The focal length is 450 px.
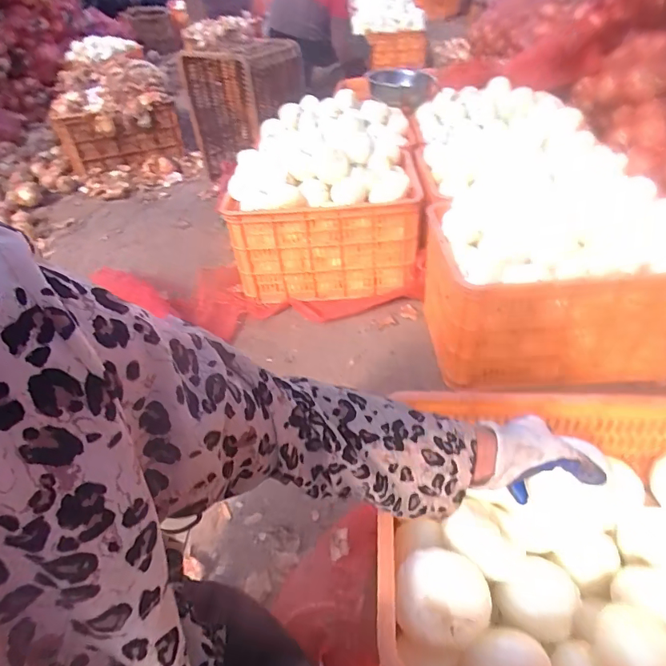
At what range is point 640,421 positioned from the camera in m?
0.638

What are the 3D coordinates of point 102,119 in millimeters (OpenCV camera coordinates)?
(-890, -825, 1751)

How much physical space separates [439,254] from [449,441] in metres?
0.609

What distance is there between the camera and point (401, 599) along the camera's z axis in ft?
1.663

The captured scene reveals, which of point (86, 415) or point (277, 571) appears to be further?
point (277, 571)

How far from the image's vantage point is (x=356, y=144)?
119.2cm

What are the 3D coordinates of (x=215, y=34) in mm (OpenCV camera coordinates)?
(-612, -1557, 2365)

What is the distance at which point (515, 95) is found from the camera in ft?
4.341

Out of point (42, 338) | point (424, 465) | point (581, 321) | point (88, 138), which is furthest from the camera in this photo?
point (88, 138)

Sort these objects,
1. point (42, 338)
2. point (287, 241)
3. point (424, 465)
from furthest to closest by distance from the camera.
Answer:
point (287, 241) > point (424, 465) > point (42, 338)

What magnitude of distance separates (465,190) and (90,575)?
1.227 metres

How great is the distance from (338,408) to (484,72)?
1470mm

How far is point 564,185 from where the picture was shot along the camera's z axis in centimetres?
114.6

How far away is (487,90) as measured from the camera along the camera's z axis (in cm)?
135.6

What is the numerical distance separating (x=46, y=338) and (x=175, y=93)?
1.999 m

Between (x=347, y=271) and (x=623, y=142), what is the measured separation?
39.89 inches

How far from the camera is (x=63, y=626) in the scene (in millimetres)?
205

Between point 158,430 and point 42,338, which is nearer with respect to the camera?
point 42,338

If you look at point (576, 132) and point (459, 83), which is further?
point (459, 83)

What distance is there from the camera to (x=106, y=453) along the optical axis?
192mm

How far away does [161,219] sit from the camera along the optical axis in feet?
5.638

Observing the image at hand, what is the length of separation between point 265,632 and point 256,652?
2.1 cm

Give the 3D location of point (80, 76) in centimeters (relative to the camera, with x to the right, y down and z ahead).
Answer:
(-106.5, -108.2, 191.0)
